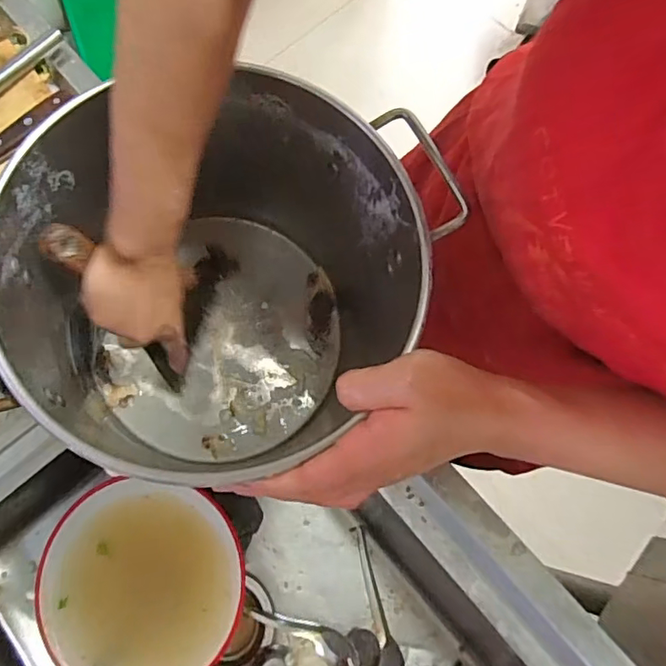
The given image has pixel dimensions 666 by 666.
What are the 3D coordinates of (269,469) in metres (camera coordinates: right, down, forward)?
(-0.036, 0.070, 0.285)

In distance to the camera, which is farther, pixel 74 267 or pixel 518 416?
pixel 74 267

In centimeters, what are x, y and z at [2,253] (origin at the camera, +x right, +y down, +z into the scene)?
(-21.3, -5.0, 30.0)

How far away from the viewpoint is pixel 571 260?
0.936ft

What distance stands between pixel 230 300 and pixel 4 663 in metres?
0.498

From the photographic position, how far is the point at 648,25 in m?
0.199

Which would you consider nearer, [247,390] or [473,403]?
[473,403]

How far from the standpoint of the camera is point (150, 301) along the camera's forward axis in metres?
0.392

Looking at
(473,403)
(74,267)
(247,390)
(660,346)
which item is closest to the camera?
(660,346)

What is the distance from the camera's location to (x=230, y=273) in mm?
550

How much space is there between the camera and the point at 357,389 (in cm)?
29.7

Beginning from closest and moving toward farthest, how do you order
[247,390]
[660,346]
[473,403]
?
[660,346]
[473,403]
[247,390]

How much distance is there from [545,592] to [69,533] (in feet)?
1.511

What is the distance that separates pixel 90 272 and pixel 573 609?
51.9cm

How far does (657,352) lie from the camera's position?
0.272m

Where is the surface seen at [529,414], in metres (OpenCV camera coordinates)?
(0.102, 0.041, 0.313)

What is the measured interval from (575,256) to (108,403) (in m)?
0.415

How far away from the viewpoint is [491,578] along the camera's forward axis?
53.9 cm

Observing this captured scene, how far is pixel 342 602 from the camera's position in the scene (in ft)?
2.286

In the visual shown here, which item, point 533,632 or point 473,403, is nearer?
point 473,403

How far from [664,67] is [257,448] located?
42.8 cm

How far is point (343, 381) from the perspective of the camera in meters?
0.301

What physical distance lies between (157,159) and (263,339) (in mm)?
279
